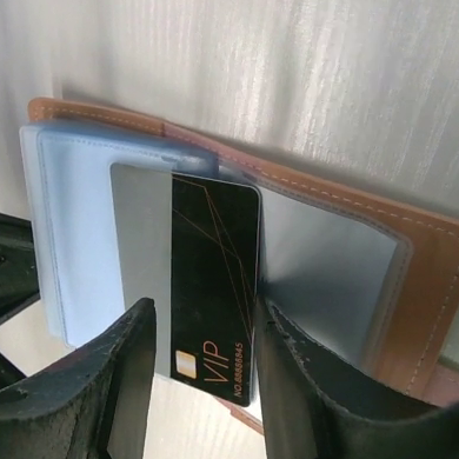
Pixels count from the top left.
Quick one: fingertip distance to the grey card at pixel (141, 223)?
approximately 0.036 meters
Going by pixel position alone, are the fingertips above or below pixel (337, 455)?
above
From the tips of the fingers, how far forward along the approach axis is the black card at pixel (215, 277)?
approximately 0.009 meters
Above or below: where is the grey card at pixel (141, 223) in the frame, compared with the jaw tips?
above
